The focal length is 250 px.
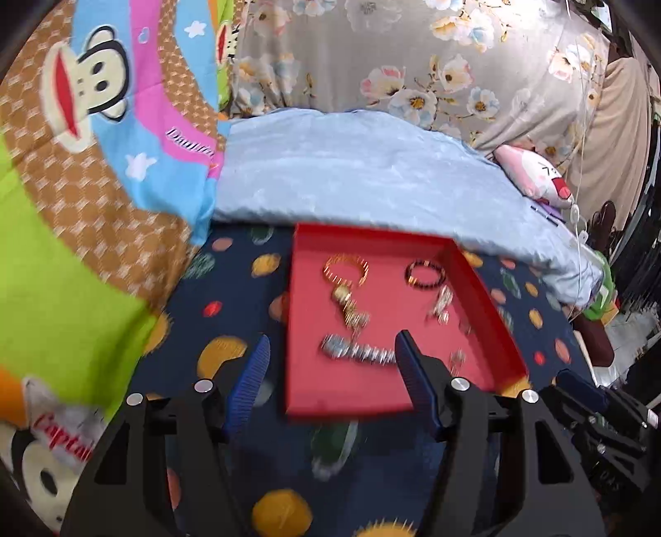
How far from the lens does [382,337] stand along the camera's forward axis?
27.0cm

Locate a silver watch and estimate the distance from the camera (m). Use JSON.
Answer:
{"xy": [357, 351], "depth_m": 0.244}

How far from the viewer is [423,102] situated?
888 millimetres

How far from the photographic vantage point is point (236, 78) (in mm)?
725

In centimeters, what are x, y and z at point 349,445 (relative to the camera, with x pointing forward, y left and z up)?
(18.0, -1.6, -15.2)

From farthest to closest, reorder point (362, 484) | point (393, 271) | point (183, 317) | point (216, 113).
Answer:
1. point (216, 113)
2. point (393, 271)
3. point (183, 317)
4. point (362, 484)

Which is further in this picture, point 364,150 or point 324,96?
point 324,96

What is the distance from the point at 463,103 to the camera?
2.777 ft

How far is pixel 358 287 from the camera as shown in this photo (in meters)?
0.321

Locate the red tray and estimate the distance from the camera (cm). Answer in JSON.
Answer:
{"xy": [488, 298], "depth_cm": 27.3}

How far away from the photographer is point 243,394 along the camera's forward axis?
79mm

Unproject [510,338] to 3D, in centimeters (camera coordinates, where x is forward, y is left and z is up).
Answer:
(22.4, -20.2, -7.9)

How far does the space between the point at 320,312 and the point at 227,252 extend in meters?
0.166

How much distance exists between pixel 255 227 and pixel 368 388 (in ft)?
0.969

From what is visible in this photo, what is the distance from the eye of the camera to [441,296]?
1.029 feet

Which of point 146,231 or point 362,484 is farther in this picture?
point 146,231

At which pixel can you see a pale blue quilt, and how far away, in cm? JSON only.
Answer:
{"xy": [372, 174], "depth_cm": 53.5}

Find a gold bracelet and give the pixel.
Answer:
[345,269]

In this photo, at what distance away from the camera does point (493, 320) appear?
259 mm

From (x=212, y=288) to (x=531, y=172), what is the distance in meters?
1.194

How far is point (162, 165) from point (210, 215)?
0.421 feet
